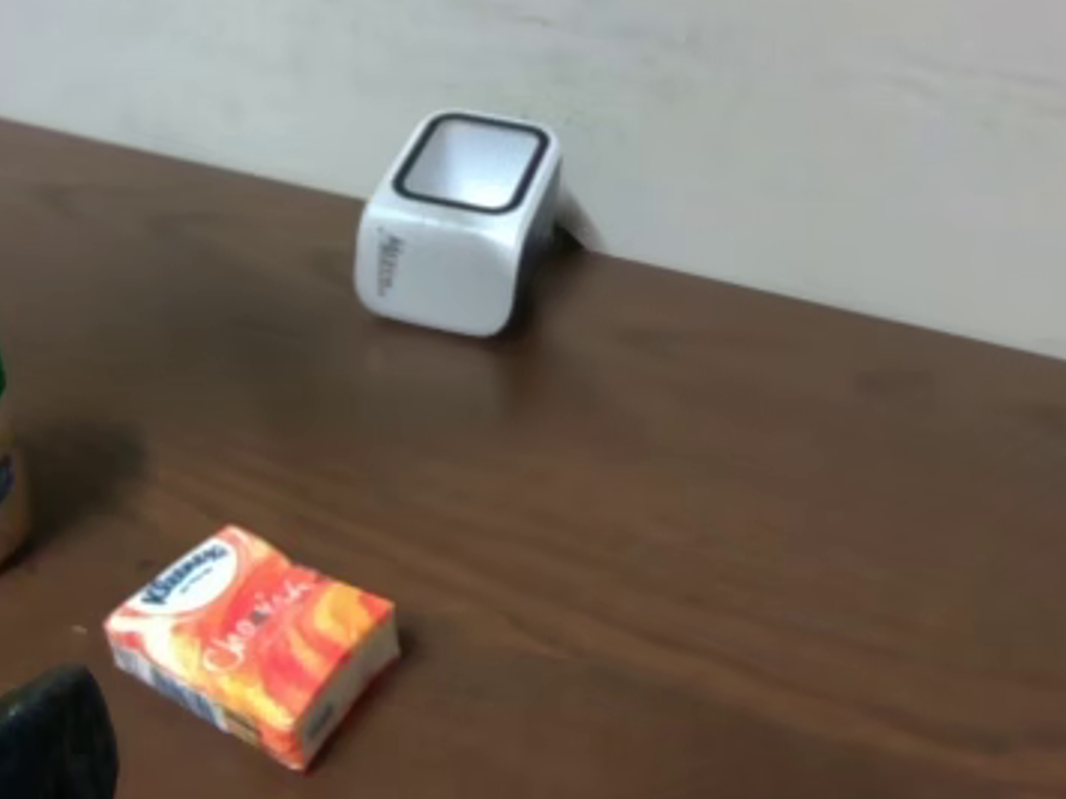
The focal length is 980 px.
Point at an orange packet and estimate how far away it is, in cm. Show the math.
Location: (253, 638)
Edge pixels: (151, 582), (359, 695)
Size in the image = √((359 − 151)² + (695 − 582)²) = 237 px
Real size ≈ 7.3 cm
Distance from the camera = focal length × real size ÷ size in the image = 980 × 7.3 ÷ 237 = 30.2 cm
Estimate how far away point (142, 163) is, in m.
0.686
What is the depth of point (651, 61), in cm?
57.4
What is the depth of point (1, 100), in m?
0.734
